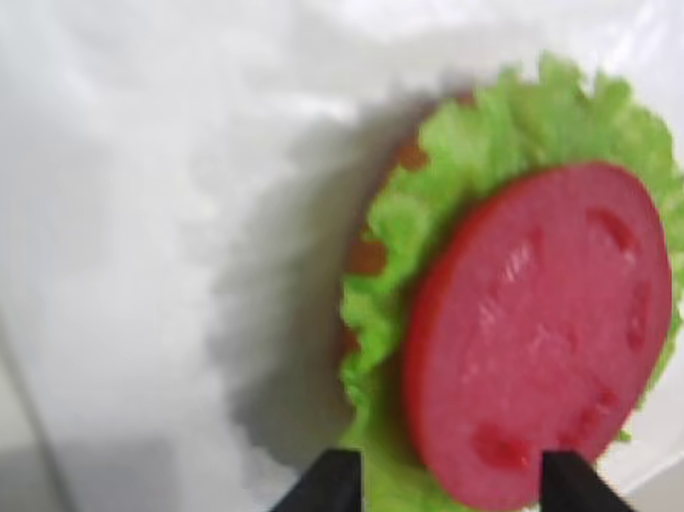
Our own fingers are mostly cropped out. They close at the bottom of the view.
[request] Check the distance from my fingertips to the tomato slice at pixel (542, 312).
A: 6 centimeters
B: 12 centimeters
[reply] A
